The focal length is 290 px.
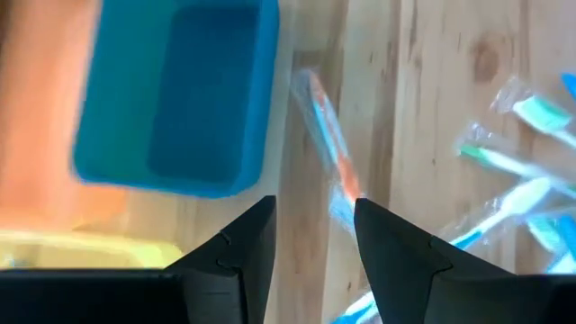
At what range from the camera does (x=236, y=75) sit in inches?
9.91

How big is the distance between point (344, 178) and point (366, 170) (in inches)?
0.72

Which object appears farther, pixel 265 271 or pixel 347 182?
pixel 347 182

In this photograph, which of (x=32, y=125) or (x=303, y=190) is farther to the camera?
(x=32, y=125)

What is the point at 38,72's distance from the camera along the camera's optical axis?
0.941ft

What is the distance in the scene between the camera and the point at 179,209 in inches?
9.75

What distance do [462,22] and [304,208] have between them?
192 mm

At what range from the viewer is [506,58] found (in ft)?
0.72

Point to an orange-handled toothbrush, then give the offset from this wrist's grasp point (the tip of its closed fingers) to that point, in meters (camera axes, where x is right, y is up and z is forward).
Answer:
(328, 135), offset (0.021, 0.042, 0.125)

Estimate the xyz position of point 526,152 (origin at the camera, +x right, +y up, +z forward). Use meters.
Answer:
(0.171, 0.009, 0.208)

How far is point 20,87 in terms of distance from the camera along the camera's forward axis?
0.29 metres

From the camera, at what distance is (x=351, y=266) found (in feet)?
0.72

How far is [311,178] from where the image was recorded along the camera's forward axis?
0.763 ft

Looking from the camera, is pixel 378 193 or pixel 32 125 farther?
pixel 32 125

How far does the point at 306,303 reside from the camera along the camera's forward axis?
0.728 feet

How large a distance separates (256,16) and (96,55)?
131mm

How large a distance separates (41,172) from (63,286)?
0.32 meters

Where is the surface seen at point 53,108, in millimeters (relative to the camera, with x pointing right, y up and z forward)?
(-229, 54, 279)
